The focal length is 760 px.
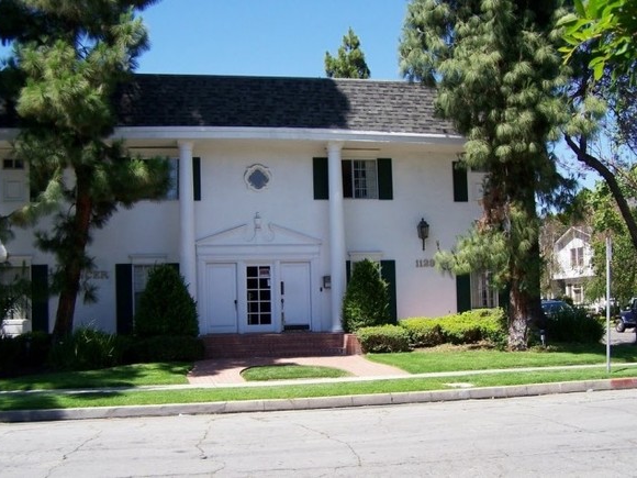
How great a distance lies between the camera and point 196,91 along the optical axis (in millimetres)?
22522

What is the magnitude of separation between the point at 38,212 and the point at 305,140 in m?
7.81

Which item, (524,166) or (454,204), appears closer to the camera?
(524,166)

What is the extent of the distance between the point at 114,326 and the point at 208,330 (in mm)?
2625

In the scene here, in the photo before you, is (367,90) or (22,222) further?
(367,90)

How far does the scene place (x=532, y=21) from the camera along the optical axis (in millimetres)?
19336

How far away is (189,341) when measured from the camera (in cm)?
1953

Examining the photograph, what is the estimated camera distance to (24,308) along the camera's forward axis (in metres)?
21.0

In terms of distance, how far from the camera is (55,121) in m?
18.1

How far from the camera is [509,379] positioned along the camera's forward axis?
1494 centimetres

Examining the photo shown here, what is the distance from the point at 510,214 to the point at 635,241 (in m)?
6.31

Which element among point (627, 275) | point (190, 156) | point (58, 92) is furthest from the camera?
point (627, 275)

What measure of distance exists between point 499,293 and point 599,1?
21241 millimetres

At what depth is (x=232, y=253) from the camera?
870 inches

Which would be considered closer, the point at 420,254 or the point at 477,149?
the point at 477,149

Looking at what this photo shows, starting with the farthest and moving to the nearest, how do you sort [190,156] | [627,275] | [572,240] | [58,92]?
[572,240] > [627,275] > [190,156] > [58,92]

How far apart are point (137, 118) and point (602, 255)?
1144 inches

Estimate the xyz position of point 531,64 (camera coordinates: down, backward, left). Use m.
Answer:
(-4.38, -18.96, -5.33)

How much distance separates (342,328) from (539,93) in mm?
8250

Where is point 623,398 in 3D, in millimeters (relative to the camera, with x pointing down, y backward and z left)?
(2741, -13002, -5245)

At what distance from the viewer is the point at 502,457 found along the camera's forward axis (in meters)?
7.87

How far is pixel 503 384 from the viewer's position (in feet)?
47.6

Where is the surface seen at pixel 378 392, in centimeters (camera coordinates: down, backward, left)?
(279, -1374, -109)
